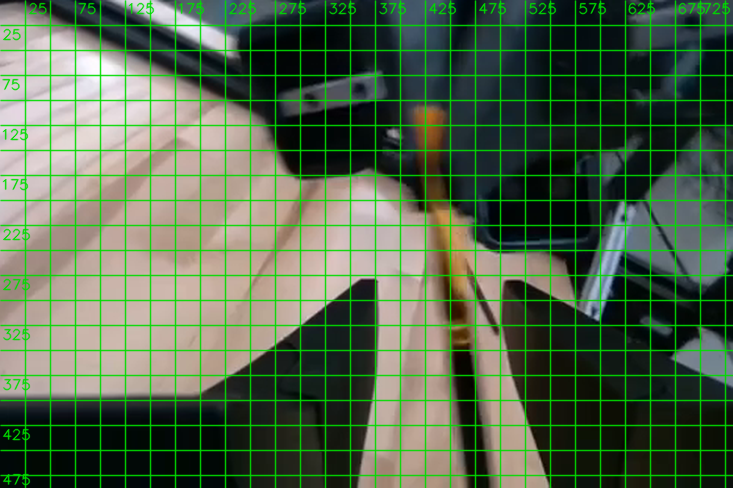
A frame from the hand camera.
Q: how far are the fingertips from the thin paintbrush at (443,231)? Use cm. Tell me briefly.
The distance separating the thin paintbrush at (443,231) from the fingertips is 2.4 cm.

